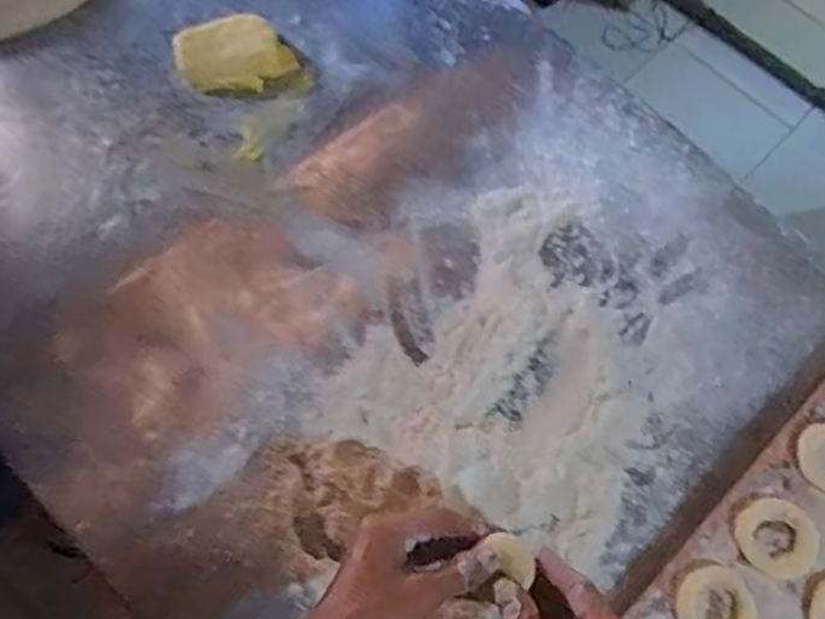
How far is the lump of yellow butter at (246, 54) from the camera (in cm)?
68.1
